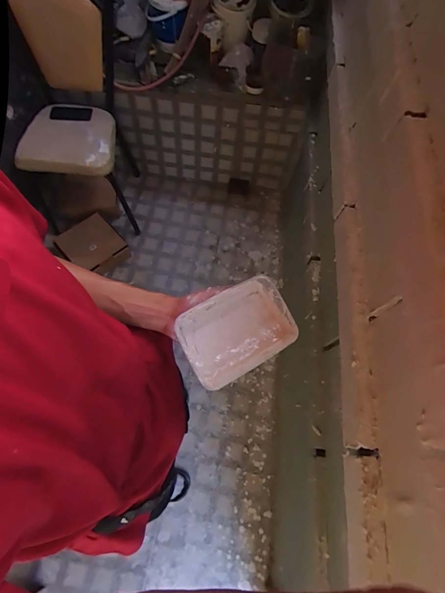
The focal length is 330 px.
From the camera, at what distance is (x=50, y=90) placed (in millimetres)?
1312

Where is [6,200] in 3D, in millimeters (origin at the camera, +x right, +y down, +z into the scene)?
(-184, -82, 283)

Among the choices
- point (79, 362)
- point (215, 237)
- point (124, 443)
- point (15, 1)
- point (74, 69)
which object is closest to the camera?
point (79, 362)

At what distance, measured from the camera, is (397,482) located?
618 mm

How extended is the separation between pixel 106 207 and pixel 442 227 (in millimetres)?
1491

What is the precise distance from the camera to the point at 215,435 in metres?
1.431

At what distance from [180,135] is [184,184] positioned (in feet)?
0.997

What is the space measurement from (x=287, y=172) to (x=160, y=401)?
5.160 ft

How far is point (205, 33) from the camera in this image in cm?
131.8

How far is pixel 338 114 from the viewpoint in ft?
3.571

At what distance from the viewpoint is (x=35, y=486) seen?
24.8 centimetres

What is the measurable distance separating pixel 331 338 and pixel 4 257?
0.929 meters

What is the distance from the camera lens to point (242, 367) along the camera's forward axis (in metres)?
0.488

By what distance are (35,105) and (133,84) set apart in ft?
1.319

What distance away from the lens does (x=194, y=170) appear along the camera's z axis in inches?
70.92

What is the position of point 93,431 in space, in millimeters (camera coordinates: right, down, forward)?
(-131, 137, 338)

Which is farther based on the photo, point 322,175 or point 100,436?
point 322,175

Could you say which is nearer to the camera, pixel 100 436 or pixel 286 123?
pixel 100 436

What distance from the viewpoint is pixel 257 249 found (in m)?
1.753

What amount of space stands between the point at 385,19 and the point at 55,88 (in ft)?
3.852

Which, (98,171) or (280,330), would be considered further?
(98,171)

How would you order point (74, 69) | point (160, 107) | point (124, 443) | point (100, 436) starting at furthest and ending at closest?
point (160, 107) > point (74, 69) > point (124, 443) > point (100, 436)

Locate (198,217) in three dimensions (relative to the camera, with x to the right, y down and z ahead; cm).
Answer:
(-12.9, -42.9, 179.8)
